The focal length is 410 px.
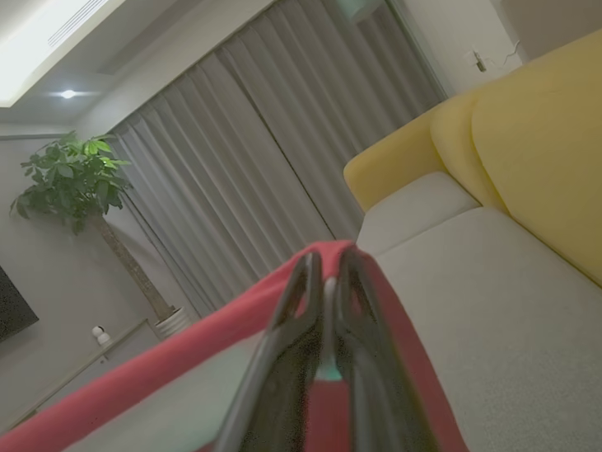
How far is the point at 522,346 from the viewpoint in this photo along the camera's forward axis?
554mm

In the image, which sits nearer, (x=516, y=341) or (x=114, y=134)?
(x=516, y=341)

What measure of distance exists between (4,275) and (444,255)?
2721 millimetres

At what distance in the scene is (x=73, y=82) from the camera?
3.469 meters

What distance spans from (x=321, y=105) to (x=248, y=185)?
3.152ft

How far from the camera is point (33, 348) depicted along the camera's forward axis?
253.6cm

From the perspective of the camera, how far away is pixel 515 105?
0.750 metres

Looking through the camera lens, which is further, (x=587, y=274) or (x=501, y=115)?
(x=501, y=115)

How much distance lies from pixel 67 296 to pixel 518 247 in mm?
2999

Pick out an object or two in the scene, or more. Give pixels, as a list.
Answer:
- red garment (175,364)

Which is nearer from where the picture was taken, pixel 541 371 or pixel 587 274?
pixel 541 371

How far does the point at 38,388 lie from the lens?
2.420m

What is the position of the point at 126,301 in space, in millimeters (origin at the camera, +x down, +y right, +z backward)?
(613, -1410, -3357)

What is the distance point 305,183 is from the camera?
367.1 cm

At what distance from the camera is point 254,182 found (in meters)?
3.725

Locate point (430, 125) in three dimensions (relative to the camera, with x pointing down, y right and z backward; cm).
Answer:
(-61.0, 78.9, -243.3)

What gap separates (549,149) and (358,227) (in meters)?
3.010

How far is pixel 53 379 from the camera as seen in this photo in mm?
2525
